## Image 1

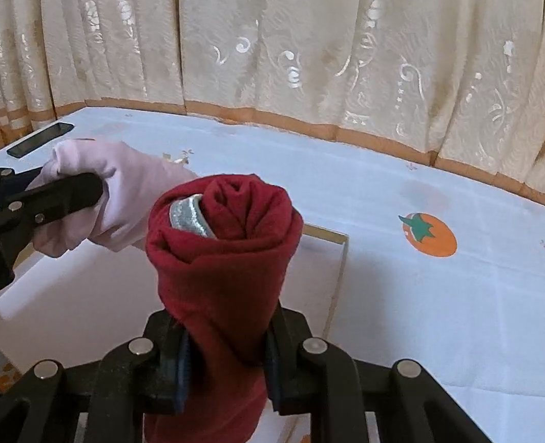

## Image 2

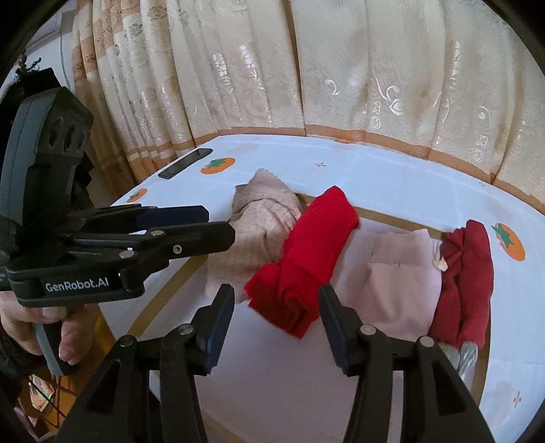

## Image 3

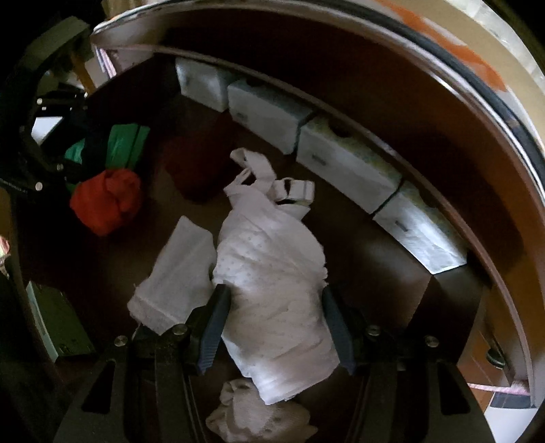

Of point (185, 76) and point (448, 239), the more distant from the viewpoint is point (185, 76).
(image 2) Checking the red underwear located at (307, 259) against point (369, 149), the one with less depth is the red underwear located at (307, 259).
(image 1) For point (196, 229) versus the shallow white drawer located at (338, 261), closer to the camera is point (196, 229).
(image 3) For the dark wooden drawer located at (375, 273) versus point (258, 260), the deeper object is the dark wooden drawer located at (375, 273).
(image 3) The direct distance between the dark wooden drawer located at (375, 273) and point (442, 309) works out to 7.5 centimeters.
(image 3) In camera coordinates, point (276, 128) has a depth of 19.4 centimeters.
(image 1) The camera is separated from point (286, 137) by 56.7 centimeters.
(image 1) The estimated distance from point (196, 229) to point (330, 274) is 23.0 centimeters.
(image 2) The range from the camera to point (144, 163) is 100.2 centimeters.
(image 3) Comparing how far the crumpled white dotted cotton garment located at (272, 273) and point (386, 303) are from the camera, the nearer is the crumpled white dotted cotton garment located at (272, 273).
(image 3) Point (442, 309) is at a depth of 12.5 centimeters.
